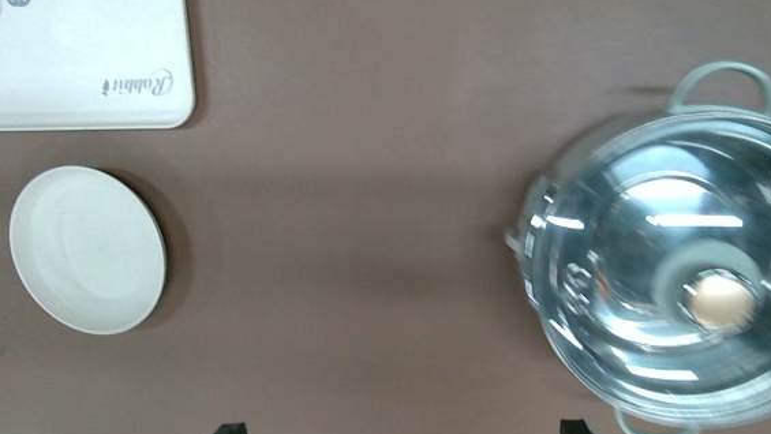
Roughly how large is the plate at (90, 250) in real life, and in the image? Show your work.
Physical span ~ 20.1 cm
Edge pixels: (25, 187), (150, 313)
Apparent span = sqrt((150 - 25)**2 + (313 - 187)**2) = 177 px
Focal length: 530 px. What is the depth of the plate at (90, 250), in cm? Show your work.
Depth = focal length * physical span / apparent span = 530 * 20.1 / 177 = 60.2 cm
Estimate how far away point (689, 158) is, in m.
0.448
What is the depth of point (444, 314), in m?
0.568
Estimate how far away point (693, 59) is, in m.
0.474
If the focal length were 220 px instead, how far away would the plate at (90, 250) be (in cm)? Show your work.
Depth = focal length * physical span / apparent span = 220 * 20.1 / 177 = 25.0 cm
